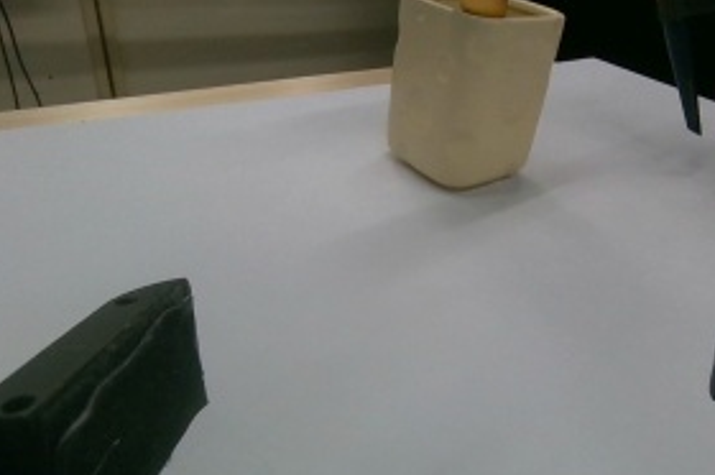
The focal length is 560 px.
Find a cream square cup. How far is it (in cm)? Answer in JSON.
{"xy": [473, 62], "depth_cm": 31.0}
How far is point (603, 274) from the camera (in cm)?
30.6
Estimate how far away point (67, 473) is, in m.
0.061
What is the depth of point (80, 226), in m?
0.286
